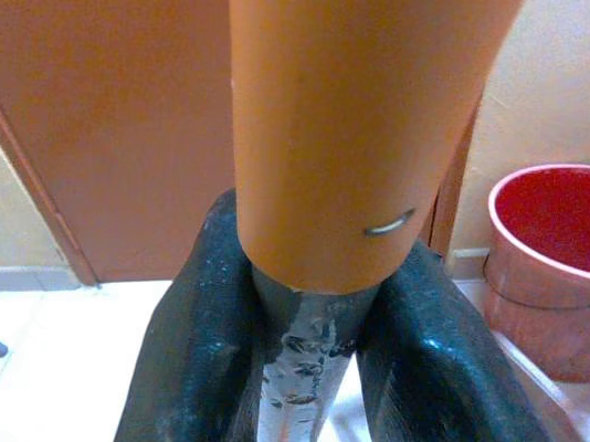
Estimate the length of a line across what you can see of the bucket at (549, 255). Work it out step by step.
Actual size: about 35.0 cm
Edge pixels: (549, 165), (549, 375)
Apparent size = 375 - 165 = 210 px
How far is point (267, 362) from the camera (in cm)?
8.1
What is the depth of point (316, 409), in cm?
9.5
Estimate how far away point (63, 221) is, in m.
0.965
